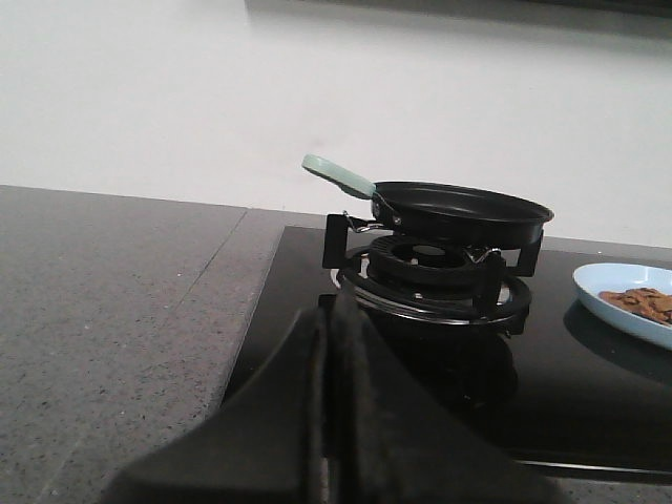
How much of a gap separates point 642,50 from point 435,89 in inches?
11.01

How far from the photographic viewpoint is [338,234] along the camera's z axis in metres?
0.458

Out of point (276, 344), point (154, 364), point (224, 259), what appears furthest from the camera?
point (224, 259)

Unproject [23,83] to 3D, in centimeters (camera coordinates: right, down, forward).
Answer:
(-42.3, -19.6, 70.0)

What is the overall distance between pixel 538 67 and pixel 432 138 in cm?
16.7

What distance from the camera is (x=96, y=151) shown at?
728 mm

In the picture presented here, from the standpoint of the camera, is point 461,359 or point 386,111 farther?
point 386,111

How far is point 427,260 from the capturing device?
0.449 metres

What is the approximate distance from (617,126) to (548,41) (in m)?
0.158

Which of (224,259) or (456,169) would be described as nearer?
(224,259)

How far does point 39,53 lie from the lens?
69.0 centimetres

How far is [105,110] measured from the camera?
0.712 metres

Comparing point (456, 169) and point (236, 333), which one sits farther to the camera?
point (456, 169)

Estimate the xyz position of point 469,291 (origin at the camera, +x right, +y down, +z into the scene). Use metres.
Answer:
(0.113, 0.053, 0.438)

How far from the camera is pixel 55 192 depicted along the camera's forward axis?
736 millimetres

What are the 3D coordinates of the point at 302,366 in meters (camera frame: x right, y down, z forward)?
(-0.005, 0.022, 0.083)

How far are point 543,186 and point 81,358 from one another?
64.4 cm

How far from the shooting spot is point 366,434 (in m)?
0.066

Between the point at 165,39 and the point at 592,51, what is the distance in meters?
0.571

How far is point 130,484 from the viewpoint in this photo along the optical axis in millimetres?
49

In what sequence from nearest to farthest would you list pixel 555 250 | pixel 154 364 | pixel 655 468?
pixel 655 468, pixel 154 364, pixel 555 250

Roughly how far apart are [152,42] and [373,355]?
2.303ft

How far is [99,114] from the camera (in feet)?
2.342
